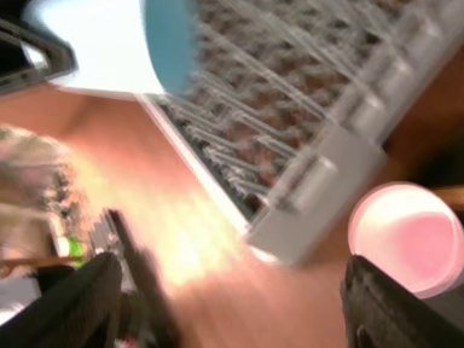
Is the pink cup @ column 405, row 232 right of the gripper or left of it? Easy: right.
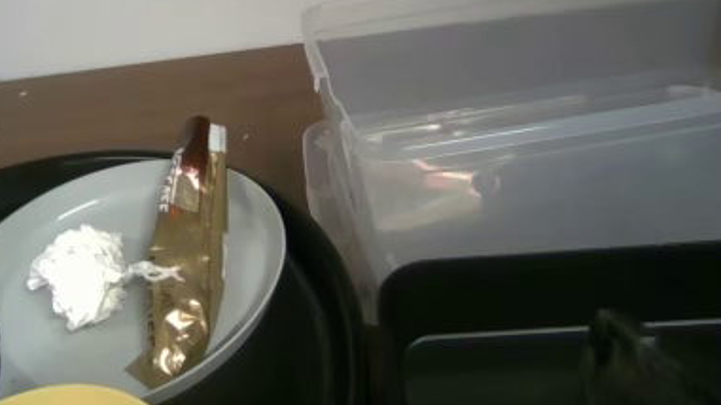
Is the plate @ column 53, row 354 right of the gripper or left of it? Easy: left.
